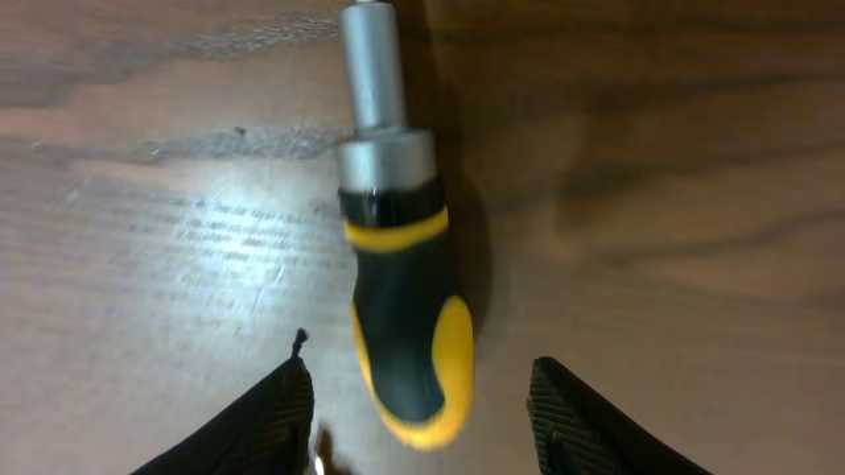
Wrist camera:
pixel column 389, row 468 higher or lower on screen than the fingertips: Lower.
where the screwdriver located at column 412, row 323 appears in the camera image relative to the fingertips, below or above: Above.
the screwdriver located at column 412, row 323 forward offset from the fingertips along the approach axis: 1 centimetre.
